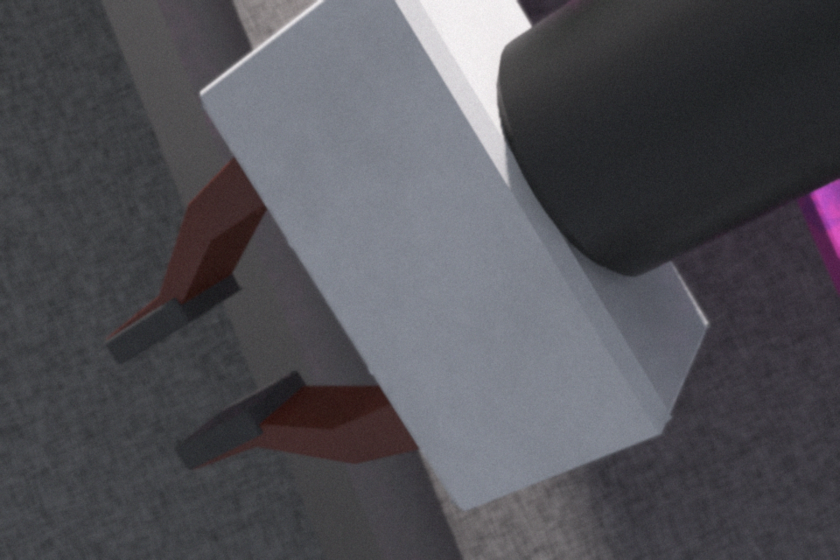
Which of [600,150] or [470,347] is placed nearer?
[600,150]

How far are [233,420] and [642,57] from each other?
0.144 meters

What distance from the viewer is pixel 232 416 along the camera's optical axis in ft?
0.917

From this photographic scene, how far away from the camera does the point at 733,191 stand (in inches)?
7.82

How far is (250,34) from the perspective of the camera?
129.1 centimetres

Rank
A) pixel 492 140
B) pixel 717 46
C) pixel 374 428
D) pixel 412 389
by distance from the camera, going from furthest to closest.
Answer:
1. pixel 374 428
2. pixel 412 389
3. pixel 492 140
4. pixel 717 46

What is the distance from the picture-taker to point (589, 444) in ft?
0.731

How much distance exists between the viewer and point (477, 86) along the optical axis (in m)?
0.212

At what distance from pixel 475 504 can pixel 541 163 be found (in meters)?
0.081

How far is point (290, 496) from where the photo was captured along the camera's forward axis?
49.23 inches

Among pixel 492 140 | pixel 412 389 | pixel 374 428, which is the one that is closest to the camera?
pixel 492 140

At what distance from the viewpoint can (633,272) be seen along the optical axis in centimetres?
22.1

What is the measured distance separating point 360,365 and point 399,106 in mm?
577

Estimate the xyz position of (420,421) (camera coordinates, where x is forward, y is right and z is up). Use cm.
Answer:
(23.8, 0.0, -3.1)

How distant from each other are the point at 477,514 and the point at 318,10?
42.85 inches

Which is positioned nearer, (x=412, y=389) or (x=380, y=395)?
(x=412, y=389)

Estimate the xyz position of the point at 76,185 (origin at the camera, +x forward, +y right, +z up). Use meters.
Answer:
(1.278, -0.406, 0.111)

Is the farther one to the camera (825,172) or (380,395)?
(380,395)

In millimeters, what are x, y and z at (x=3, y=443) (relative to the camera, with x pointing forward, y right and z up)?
(1255, -484, -190)

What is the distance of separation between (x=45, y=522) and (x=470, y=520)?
491mm

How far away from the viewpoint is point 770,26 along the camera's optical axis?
0.594 ft

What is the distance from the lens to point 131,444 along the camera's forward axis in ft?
4.117
